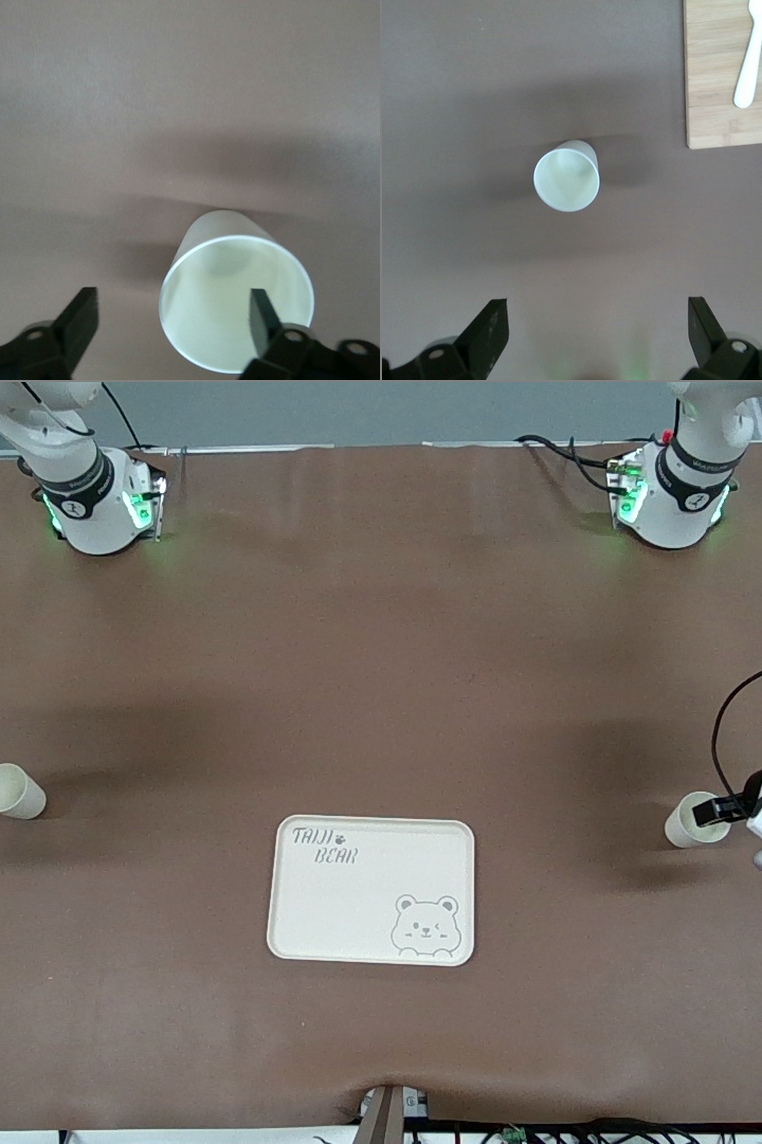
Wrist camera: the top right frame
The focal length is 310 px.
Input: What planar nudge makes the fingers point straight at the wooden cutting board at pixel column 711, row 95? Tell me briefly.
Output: Roughly 12.8 centimeters right and 15.2 centimeters up.
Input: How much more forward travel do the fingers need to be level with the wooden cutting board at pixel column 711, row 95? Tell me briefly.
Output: 22.8 centimeters more.
